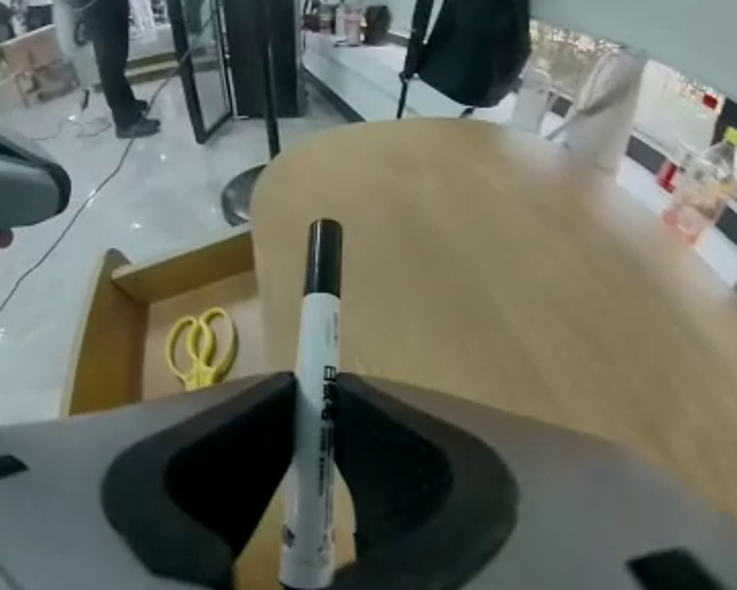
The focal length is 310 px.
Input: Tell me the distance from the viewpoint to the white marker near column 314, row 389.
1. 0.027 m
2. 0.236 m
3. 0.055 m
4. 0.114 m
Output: 4
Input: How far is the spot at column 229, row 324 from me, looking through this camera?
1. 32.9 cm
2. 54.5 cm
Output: 1
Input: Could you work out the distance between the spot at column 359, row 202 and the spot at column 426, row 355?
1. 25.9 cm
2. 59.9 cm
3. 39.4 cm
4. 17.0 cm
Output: 4
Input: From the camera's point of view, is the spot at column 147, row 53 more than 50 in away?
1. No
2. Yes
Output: 2
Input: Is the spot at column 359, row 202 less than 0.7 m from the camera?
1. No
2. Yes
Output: 2
